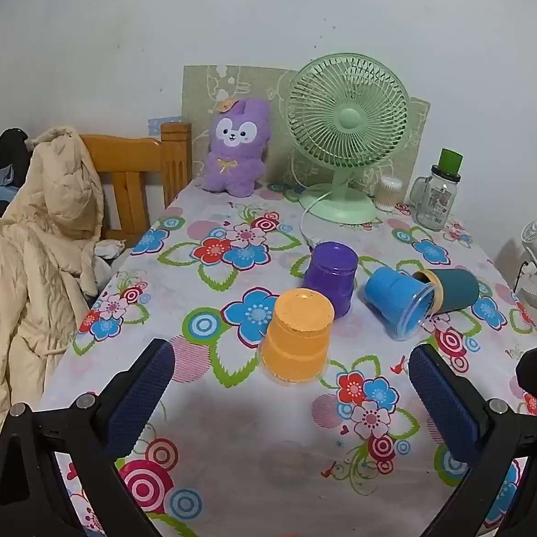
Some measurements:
<question>What would you say the width of the orange cup at pixel x=292, y=351 is? Answer in a sentence.</question>
<answer>The span of the orange cup at pixel x=292, y=351 from edge to edge is 5.7 cm.</answer>
<question>Report the depth value at the purple plush toy at pixel x=241, y=131. Answer in a sentence.</question>
<answer>Relative to the camera, the purple plush toy at pixel x=241, y=131 sits at a depth of 54.6 cm.</answer>
<question>Farther one, the orange cup at pixel x=292, y=351 or the blue cup at pixel x=402, y=299? Answer in a sentence.</question>
<answer>Depth comparison of the orange cup at pixel x=292, y=351 and the blue cup at pixel x=402, y=299: the farther is the blue cup.</answer>
<question>Depth estimate for the green fan at pixel x=346, y=104, please. Answer in a sentence.</question>
<answer>From where the picture was taken, the green fan at pixel x=346, y=104 is about 39.1 cm away.</answer>
